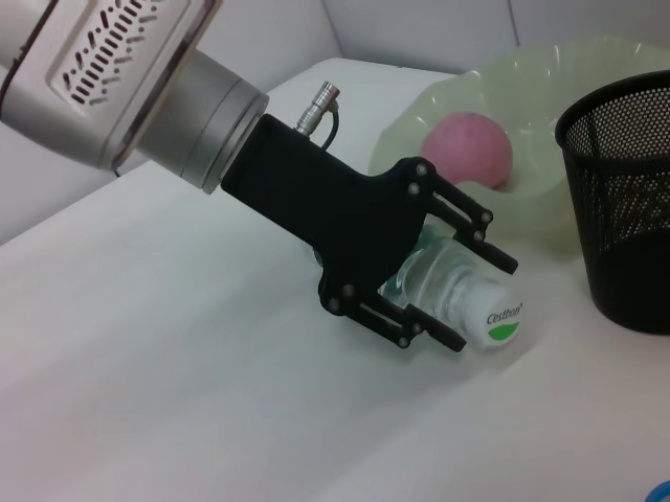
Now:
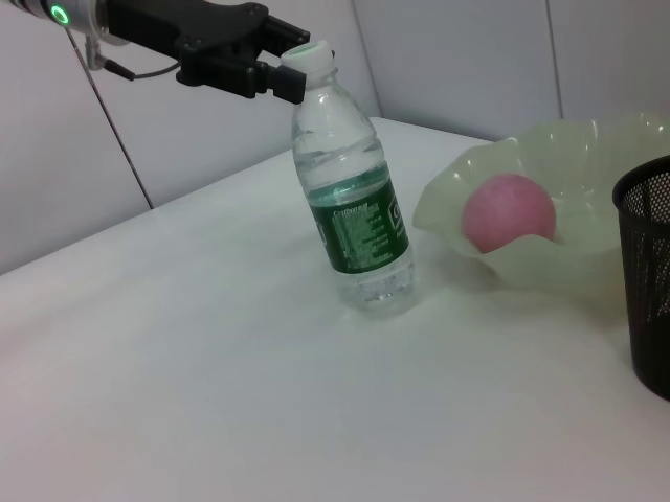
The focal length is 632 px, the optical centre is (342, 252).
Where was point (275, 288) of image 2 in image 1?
[245, 249]
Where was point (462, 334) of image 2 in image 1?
hidden
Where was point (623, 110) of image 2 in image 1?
[578, 31]
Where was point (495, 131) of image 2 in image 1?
[456, 63]
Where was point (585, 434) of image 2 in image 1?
[547, 369]
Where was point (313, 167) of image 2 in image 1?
hidden
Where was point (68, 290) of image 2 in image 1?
[41, 269]
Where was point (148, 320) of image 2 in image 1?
[122, 293]
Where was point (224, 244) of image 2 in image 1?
[192, 207]
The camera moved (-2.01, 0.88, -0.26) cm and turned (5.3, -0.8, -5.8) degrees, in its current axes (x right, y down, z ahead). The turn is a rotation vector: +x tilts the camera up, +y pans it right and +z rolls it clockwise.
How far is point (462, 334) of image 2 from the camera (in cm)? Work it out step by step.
Same point in image 1: hidden, so can't triangulate
Estimated depth ≈ 41.2 cm
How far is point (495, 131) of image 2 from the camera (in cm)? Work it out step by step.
Same point in image 1: (456, 63)
Lens distortion: small
With the camera's turn undone = (456, 63) rotated by (-5.3, 0.8, 5.8) degrees = (478, 137)
Disparity in x = 478 - 495 = -17 px
Pixels from centre = 478 - 342 = 136 px
Depth = (focal length × move right - pixels from centre × move ahead) / disparity = (632 × (-2.01) - 136 × (-0.26)) / (-17) = (-1270.32 - (-35.36)) / (-17) = -1234.96 / (-17) = 72.6 cm
